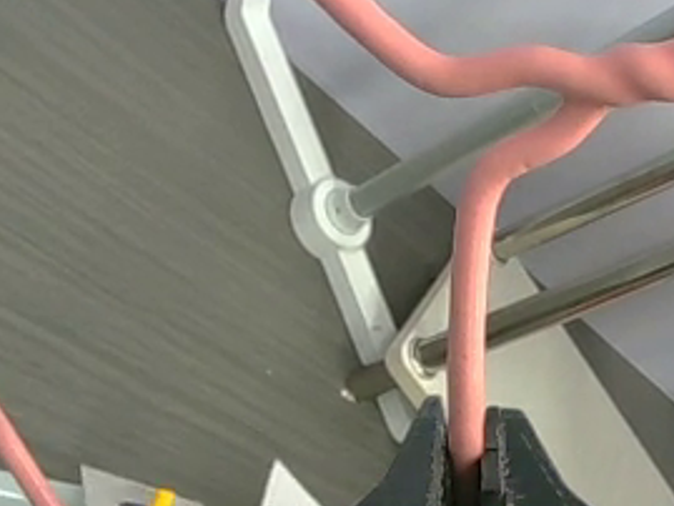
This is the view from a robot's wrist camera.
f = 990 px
Q1. Estimate depth: the surface at [665, 489]. Measure in centimeters. Roughly is fine.
A1. 86 cm

Q2. Estimate how far from the lens the surface at [517, 231] is. Measure in centimeters. Roughly is fine.
A2. 78 cm

Q3. Which object lies further away from the lens, the surface at [479, 502] or the surface at [206, 434]?
A3. The surface at [206, 434]

Q4. Report the depth value at the surface at [26, 51]. Measure in centimeters. Roughly is fine.
A4. 63 cm

Q5. Let me know the depth of the surface at [159, 151]. Measure in centimeters. Roughly is fine.
A5. 67 cm

